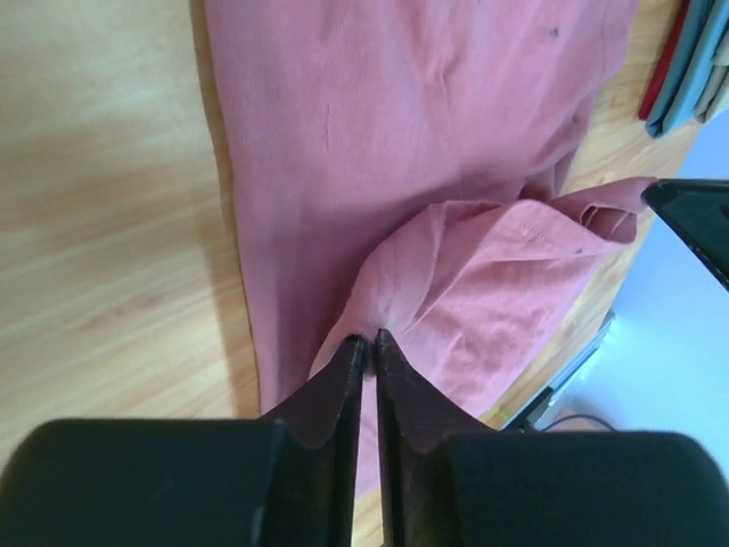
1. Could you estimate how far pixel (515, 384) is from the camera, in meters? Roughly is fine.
0.54
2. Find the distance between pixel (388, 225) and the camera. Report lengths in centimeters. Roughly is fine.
19
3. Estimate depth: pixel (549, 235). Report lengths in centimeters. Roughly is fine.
22
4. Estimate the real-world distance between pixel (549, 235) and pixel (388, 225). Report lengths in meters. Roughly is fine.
0.08
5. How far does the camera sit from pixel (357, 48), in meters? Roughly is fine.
0.14
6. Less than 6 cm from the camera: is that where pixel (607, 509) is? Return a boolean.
True
